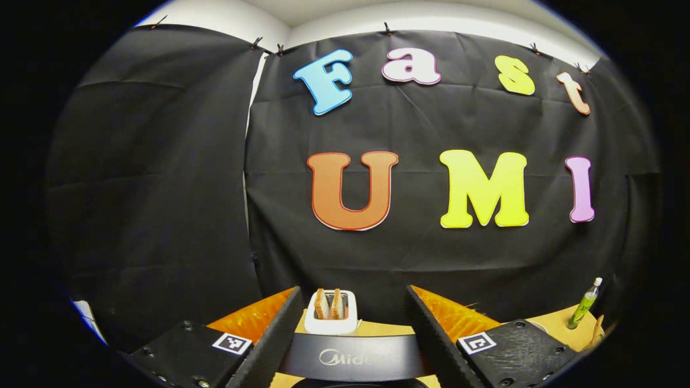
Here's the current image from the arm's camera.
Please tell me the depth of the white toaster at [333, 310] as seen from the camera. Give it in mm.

around 410 mm

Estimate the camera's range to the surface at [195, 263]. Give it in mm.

around 525 mm

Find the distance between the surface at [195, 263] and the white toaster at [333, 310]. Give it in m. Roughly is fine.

around 0.49 m

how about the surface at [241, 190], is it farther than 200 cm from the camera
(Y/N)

N

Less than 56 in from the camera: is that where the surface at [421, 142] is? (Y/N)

Y

